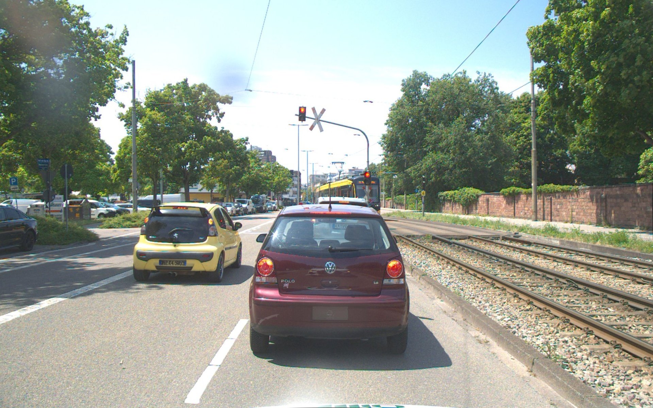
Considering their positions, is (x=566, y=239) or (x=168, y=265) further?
(x=566, y=239)

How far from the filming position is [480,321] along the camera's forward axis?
7.22 m

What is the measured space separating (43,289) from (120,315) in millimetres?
2974

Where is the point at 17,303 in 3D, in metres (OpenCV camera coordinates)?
(-4.59, 1.43, 8.03)

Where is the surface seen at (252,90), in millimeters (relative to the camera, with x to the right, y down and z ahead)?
(-3560, -4710, 24599)

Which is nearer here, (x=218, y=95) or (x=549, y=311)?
(x=549, y=311)

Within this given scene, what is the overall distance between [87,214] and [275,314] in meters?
44.0

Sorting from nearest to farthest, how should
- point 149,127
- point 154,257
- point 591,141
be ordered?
point 154,257, point 591,141, point 149,127

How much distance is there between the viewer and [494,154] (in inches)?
2794

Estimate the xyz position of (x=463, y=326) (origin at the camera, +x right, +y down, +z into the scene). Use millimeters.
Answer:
(1674, 1526, 6991)

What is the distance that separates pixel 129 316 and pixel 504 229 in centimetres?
2230

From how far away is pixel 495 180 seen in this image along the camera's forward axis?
238 feet

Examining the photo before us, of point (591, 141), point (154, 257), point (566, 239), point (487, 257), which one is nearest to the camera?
point (154, 257)

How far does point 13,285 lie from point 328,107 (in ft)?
70.9

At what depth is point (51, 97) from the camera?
70.8ft

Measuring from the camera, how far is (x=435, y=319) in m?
7.45

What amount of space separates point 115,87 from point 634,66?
20.8 meters

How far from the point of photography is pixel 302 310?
5066 millimetres

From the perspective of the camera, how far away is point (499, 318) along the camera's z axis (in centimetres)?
734

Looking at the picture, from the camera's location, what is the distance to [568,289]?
10124 millimetres

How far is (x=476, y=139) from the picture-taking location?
216 feet

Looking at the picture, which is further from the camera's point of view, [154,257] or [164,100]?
[164,100]

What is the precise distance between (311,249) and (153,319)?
8.83 ft
